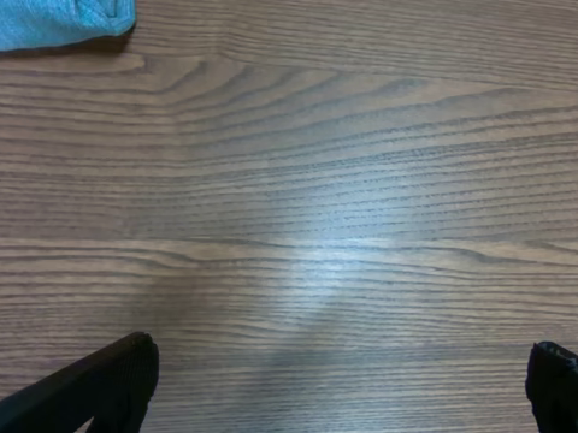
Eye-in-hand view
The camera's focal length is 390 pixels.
[request] fingertips to the cloth at (3,24), forward component along the gripper's pointing direction only?
[reply] 16.7 cm
[request] How much should the claw move across and up or down to aim at the cloth at (3,24)?
[reply] left by 18.8 cm; up by 7.4 cm
